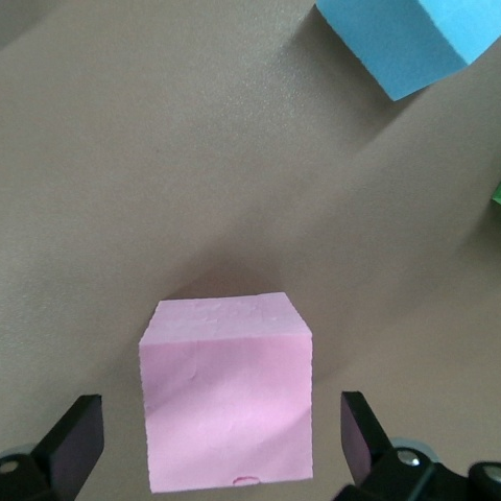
1. Which way would a fan aimed from the pink block located at (x=227, y=360) at the light blue block located at (x=411, y=42) push the air, left or right as seen by the camera?
A) right B) left
A
2. Does nudging the light blue block located at (x=411, y=42) toward the right edge of the picture mean closing in on the pink block located at (x=227, y=360) sideways?
A) yes B) no
B
3. Cropping away the upper part of the picture bit by bit, which of the pink block located at (x=227, y=360) or the light blue block located at (x=411, y=42) is the last to remain?
A) the light blue block B) the pink block
B
